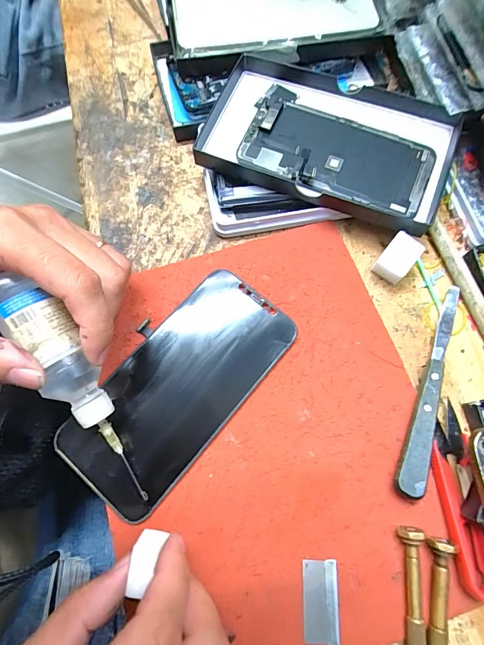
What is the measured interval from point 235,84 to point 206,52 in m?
0.03

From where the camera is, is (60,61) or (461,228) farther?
(60,61)

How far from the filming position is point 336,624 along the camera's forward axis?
0.19 metres

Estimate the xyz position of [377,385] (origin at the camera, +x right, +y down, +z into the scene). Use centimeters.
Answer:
(8.9, 4.2, 22.9)

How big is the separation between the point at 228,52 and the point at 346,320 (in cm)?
23.6

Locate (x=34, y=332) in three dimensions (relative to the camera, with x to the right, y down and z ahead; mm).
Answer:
(-105, 5, 178)

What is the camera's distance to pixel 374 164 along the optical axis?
0.849 ft

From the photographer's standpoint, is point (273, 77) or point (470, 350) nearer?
point (470, 350)

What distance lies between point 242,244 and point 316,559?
0.683ft

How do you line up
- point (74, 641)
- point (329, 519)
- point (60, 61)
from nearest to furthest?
1. point (74, 641)
2. point (329, 519)
3. point (60, 61)

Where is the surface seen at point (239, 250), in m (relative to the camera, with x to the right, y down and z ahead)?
(-0.002, -0.054, 0.261)

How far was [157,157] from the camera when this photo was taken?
0.29 metres

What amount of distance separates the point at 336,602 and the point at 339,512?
4.4 cm

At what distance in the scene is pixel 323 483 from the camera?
21.1 centimetres

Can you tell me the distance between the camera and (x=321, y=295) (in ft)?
0.82

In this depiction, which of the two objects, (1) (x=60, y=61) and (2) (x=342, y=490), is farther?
(1) (x=60, y=61)

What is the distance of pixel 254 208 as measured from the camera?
27.1cm

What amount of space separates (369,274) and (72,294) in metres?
0.20

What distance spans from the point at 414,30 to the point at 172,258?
24.6 cm

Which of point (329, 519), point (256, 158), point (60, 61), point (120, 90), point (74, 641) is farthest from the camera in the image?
point (60, 61)

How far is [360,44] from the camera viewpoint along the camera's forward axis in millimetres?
277

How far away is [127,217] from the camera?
27.4 cm

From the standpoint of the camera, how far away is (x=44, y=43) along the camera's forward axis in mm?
572
